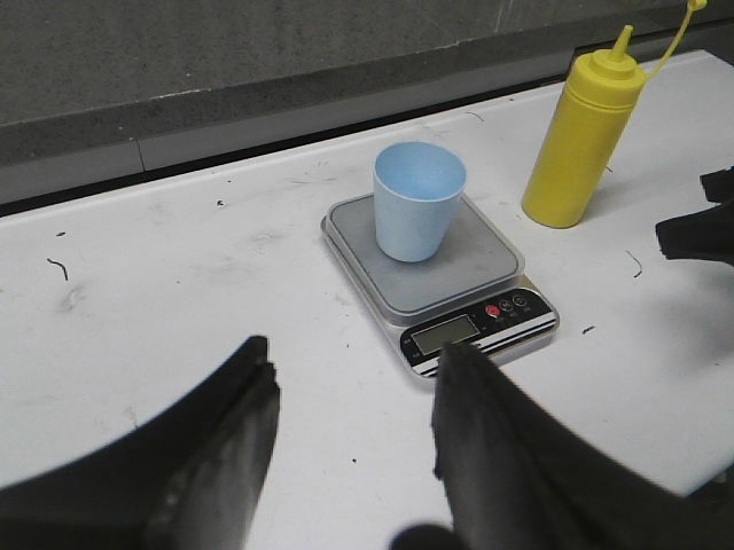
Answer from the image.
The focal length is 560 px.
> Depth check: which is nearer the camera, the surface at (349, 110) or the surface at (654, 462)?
The surface at (654, 462)
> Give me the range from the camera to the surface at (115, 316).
~471 mm
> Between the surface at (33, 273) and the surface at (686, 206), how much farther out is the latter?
~138 mm
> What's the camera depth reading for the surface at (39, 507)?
~60 mm
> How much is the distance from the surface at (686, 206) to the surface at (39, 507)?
~698 mm
